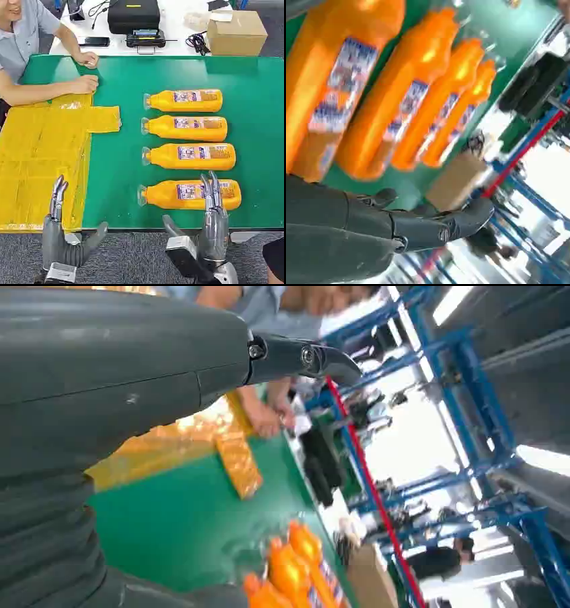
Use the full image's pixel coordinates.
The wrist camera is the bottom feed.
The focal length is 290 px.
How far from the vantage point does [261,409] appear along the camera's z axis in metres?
0.761

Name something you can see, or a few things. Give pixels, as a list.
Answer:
- yellow sheet (201, 437)

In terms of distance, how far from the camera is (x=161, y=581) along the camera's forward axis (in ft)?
1.055
